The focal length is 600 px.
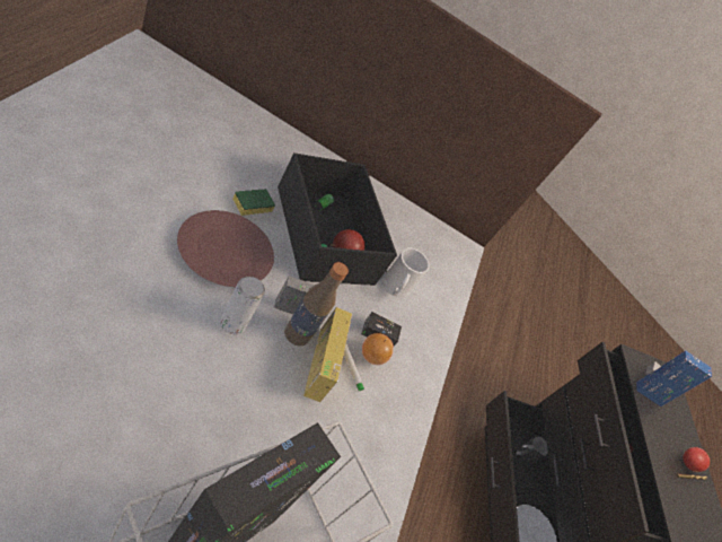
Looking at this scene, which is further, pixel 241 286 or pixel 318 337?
pixel 318 337

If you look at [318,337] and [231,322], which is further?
[318,337]

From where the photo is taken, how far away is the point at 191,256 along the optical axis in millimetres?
1272

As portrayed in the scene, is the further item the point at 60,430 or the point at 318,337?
the point at 318,337

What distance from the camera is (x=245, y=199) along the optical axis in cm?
142.7

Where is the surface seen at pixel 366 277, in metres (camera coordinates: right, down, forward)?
(0.012, 0.015, 1.435)

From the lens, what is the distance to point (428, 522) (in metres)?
2.050

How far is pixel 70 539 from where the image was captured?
88.0 cm

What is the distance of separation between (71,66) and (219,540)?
1252mm

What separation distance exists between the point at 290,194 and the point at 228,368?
1.595ft

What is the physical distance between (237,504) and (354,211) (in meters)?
0.965

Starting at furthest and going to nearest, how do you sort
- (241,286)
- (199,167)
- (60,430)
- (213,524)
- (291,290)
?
1. (199,167)
2. (291,290)
3. (241,286)
4. (60,430)
5. (213,524)

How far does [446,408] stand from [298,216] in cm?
128.4

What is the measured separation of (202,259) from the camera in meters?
1.292

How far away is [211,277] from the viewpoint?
126.0cm

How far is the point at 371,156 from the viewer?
175.3cm

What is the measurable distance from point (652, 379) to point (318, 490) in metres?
1.221

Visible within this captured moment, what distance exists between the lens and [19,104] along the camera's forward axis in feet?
4.403

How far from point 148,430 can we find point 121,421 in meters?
0.047

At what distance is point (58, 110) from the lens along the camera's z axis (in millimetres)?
1381

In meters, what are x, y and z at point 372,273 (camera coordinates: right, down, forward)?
(0.028, 0.007, 1.430)

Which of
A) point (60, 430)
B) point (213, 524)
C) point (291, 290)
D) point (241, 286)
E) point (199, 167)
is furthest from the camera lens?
point (199, 167)

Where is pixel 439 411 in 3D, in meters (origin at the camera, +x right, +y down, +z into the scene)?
(0.308, 0.552, 2.365)
